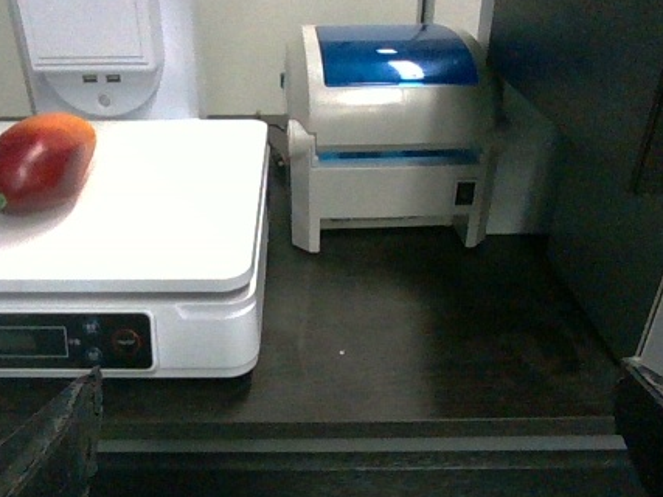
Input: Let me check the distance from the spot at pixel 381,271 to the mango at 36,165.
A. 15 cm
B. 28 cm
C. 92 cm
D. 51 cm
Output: B
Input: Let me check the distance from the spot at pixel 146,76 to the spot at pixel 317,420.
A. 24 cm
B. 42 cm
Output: B
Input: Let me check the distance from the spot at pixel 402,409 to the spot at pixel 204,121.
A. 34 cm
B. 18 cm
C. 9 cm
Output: A
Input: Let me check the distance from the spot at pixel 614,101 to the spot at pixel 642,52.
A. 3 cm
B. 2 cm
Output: A
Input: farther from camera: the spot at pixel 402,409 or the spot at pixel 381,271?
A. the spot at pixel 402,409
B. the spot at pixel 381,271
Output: B
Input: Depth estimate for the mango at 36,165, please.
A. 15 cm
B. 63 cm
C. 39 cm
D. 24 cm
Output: C
